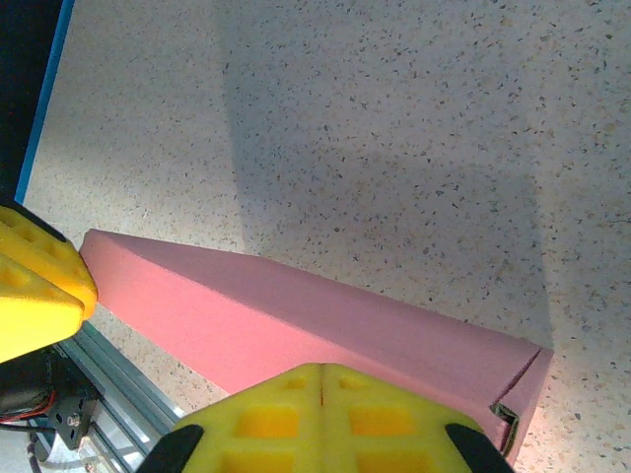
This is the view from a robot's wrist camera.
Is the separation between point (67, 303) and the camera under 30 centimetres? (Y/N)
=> Y
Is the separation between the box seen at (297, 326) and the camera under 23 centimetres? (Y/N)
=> Y
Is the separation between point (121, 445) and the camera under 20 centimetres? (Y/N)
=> N
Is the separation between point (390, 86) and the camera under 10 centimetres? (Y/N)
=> N
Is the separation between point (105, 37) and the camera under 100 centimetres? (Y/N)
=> Y
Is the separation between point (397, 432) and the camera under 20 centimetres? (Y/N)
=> Y
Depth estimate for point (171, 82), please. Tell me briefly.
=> Point (171, 82) is at a depth of 39.4 centimetres.
